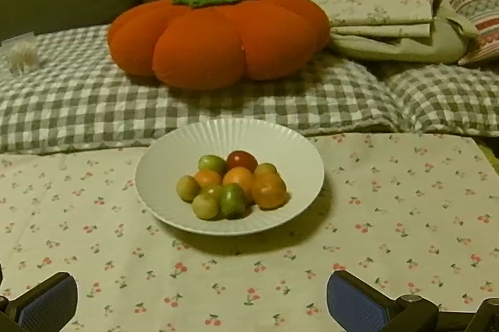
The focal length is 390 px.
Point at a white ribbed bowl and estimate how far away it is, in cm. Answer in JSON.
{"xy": [174, 155], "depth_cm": 49.2}
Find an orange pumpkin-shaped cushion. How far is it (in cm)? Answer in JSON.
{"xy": [197, 39], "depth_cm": 51.4}
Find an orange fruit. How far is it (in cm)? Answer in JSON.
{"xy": [238, 174], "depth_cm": 42.8}
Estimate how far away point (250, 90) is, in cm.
57.1
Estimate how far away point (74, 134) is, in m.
0.564
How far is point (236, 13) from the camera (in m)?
0.536
